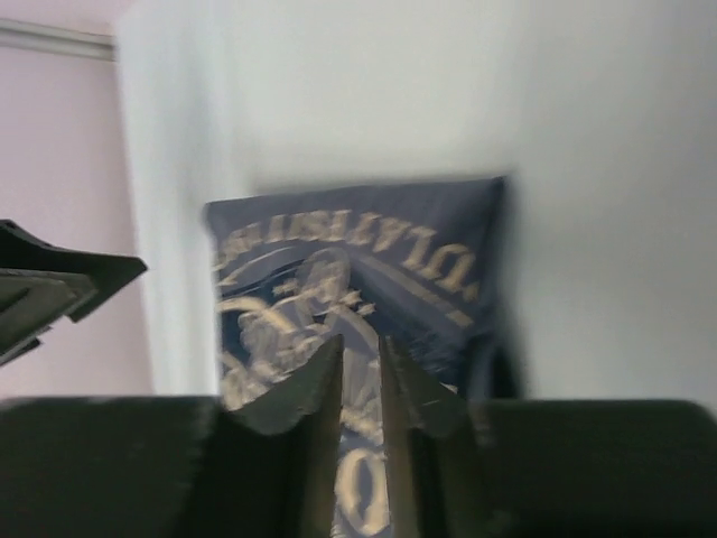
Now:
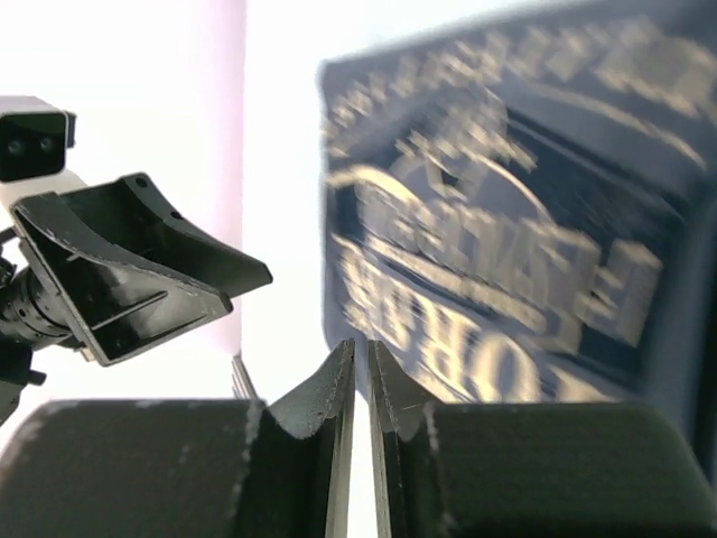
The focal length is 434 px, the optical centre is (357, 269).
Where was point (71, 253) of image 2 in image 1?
out of view
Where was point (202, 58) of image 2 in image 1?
[78, 174]
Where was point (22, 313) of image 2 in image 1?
out of view
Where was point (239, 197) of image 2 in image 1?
[139, 299]
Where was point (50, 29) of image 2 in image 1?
out of view
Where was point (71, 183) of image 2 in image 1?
out of view
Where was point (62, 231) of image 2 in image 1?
out of view
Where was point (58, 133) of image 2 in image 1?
out of view
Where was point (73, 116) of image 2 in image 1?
out of view
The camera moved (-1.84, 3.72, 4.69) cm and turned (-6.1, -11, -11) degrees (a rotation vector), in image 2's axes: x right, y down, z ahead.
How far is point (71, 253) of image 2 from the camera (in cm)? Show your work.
Match in image 1: out of view, so can't triangulate
Depth by eye ≈ 24.5 cm
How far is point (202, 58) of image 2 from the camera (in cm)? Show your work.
Match in image 1: (78, 174)
Lens distortion: small
Corrected for the turn = (78, 174) rotated by (6.1, 11, 11) degrees = (202, 94)
Disparity in y = 94 - 58 = 36 px
Pixels from centre = 94 - 269 = -175 px
Depth = (focal length * move down - pixels from centre * move ahead) / disparity = (434 * 3.72 - (-175) * 4.69) / 36 = (1614.48 - (-820.75)) / 36 = 2435.23 / 36 = 67.6 cm
